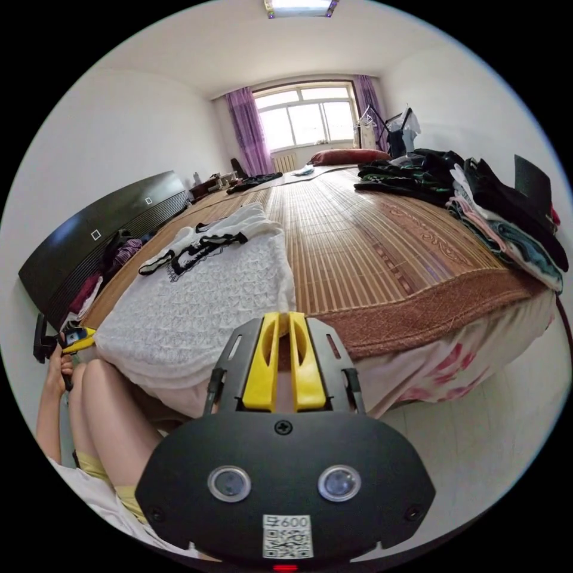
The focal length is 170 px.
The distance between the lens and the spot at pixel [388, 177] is 53.9 centimeters.
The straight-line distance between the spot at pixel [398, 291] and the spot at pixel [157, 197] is 256.0 centimeters.
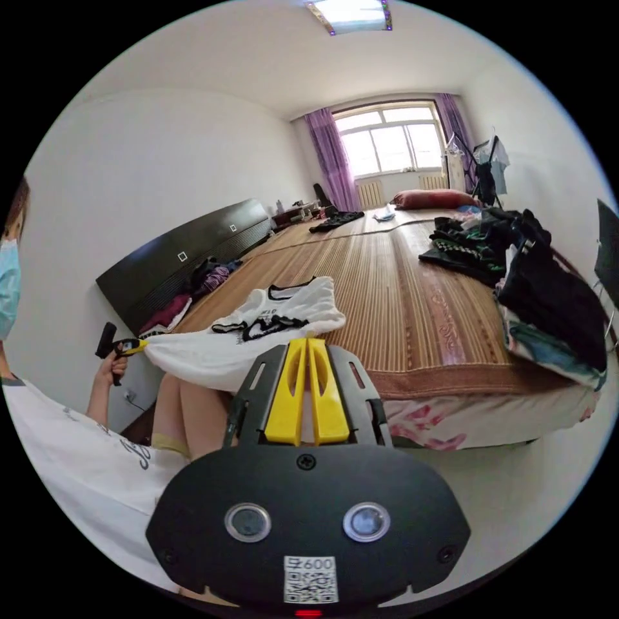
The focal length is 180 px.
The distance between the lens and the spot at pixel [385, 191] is 384.4 centimeters.
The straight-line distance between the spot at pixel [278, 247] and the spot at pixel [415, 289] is 140.6 centimeters.
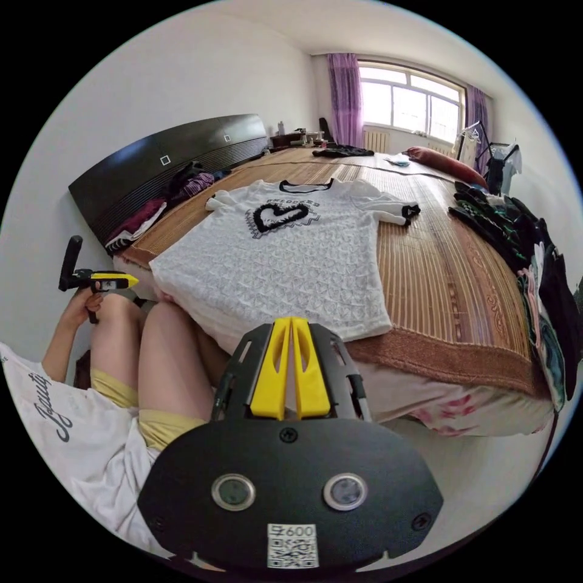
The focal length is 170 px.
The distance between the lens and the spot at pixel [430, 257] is 33.5 centimeters.
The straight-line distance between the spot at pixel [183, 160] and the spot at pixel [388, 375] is 201.2 centimeters.
